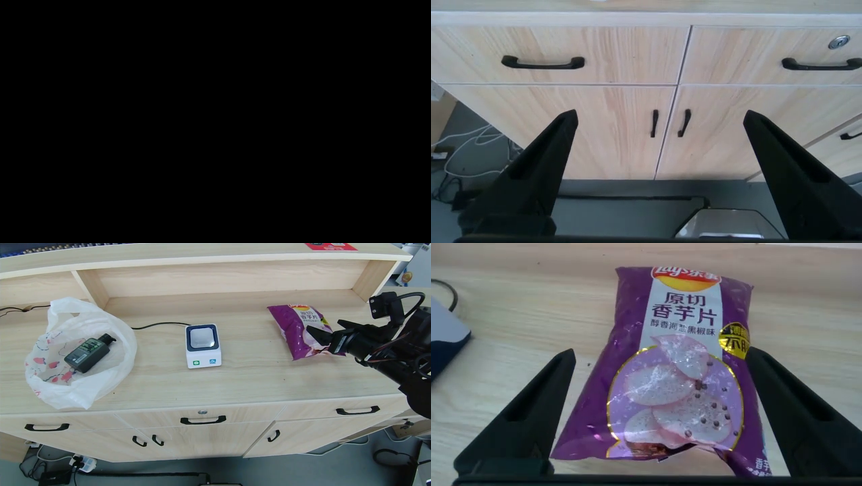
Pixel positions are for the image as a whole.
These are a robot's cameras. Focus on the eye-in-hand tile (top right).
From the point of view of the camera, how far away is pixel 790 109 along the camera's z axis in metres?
0.512

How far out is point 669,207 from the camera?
40.39 inches

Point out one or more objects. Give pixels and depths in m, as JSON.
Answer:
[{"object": "cabinet doors", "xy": [606, 128], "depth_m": 0.579}]

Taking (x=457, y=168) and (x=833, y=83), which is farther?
(x=457, y=168)

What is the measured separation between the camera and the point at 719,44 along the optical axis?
0.339 m

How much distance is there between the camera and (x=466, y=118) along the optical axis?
3.883 ft

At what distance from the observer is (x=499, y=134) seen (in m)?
1.144

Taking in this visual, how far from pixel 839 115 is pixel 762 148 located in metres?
0.582

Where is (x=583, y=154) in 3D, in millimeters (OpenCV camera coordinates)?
(-209, 96, 740)

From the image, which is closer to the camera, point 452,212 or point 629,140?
point 629,140

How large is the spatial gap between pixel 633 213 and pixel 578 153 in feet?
1.442

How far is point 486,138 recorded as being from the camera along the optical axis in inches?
44.75

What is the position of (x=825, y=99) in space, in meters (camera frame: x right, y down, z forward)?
(0.374, -0.053, 0.478)

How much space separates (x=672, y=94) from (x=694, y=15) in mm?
174

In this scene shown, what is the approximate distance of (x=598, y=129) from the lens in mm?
587

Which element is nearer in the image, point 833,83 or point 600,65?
point 600,65

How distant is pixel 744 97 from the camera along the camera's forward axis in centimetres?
46.5

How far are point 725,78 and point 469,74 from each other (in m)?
0.450
